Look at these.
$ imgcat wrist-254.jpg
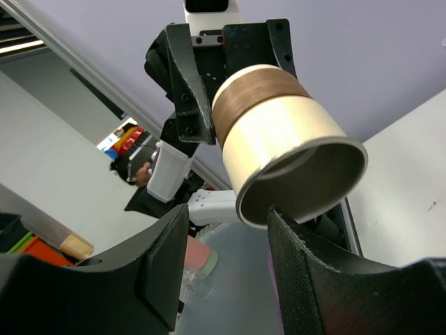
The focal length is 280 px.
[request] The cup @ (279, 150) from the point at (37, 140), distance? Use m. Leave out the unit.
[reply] 2.63
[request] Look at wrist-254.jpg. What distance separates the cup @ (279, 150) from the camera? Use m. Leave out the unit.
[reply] 0.12
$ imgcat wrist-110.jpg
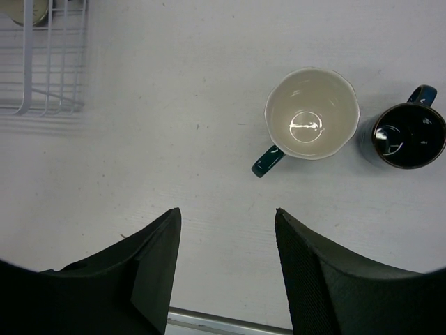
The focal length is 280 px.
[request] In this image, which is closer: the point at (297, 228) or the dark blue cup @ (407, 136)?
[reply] point at (297, 228)
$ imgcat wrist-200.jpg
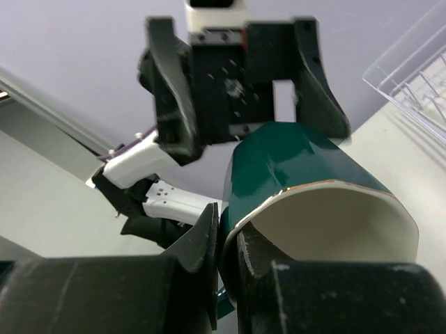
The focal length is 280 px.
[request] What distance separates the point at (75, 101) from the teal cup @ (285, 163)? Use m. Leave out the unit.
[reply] 0.77
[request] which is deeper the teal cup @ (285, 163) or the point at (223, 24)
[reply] point at (223, 24)
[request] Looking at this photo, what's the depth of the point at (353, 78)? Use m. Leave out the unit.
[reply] 0.63
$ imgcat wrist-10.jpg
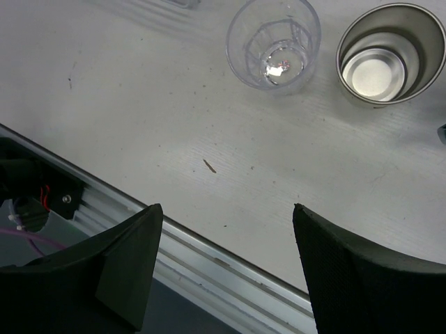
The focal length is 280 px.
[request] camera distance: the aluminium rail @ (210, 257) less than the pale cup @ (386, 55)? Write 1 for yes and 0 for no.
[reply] 0
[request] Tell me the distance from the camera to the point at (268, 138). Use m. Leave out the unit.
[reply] 0.33
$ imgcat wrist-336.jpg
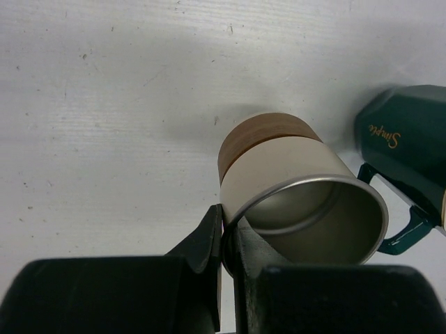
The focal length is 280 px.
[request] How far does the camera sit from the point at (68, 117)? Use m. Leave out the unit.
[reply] 0.20
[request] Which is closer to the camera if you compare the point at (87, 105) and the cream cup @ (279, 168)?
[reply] cream cup @ (279, 168)
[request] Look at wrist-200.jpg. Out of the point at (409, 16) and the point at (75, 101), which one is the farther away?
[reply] point at (75, 101)
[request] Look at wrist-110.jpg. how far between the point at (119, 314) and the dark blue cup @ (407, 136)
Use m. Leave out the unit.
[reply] 0.34
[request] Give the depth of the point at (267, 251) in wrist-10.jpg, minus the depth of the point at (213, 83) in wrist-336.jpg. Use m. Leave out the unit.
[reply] 0.14
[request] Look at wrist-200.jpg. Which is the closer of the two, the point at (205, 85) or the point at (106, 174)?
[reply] point at (205, 85)
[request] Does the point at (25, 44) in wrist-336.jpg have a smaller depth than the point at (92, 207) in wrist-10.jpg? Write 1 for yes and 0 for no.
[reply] 1
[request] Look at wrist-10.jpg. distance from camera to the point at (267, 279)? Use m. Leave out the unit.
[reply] 0.34
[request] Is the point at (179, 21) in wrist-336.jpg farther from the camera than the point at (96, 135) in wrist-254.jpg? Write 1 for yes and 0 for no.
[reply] 0
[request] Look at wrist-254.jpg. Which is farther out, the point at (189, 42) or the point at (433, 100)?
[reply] point at (433, 100)
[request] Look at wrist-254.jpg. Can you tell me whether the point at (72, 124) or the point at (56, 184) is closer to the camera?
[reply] point at (56, 184)
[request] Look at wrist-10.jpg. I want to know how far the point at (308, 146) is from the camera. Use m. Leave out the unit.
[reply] 0.31
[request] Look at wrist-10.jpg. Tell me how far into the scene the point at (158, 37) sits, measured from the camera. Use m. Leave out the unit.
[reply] 0.37
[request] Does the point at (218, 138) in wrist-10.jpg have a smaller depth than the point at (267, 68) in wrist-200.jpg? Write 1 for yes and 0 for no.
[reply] 0
